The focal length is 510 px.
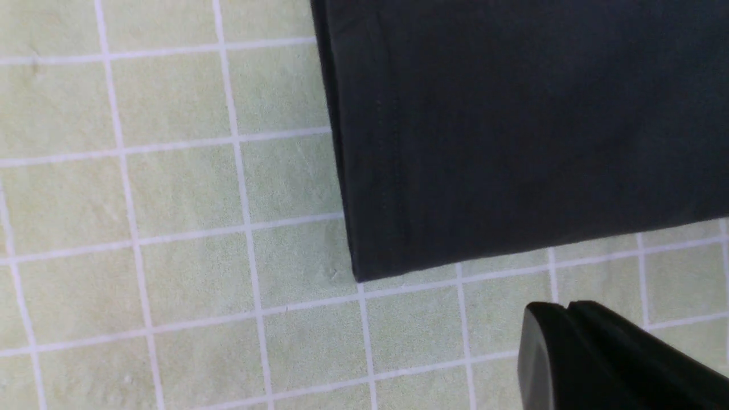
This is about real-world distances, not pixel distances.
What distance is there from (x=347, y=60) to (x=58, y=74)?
11.9 cm

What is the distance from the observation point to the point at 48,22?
0.21m

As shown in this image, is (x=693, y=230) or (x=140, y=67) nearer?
(x=140, y=67)

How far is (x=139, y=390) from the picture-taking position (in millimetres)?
228

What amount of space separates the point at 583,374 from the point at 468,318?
6.41 inches

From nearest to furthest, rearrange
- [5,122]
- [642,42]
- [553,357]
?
[553,357] < [5,122] < [642,42]

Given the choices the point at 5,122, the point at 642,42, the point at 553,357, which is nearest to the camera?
the point at 553,357

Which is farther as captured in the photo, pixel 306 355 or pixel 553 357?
pixel 306 355

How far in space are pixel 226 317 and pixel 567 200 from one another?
6.62 inches

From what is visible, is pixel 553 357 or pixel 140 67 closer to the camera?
pixel 553 357

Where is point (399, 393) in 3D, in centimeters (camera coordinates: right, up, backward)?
(1.6, -8.7, -24.7)

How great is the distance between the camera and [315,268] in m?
0.24

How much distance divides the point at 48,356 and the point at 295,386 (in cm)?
10.6

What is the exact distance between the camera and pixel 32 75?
0.684 ft

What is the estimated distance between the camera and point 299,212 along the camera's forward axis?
0.23m

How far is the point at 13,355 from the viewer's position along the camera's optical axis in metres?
0.22

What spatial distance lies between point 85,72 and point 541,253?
0.22 m

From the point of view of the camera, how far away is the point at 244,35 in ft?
0.73

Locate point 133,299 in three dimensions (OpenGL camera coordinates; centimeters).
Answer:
(-10.1, -3.8, -22.5)

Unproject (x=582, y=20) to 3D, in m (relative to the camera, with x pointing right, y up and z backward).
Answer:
(0.101, 0.090, -0.242)

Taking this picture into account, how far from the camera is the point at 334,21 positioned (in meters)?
0.23

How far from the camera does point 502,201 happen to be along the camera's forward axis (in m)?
0.24

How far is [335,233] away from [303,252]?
0.02 m
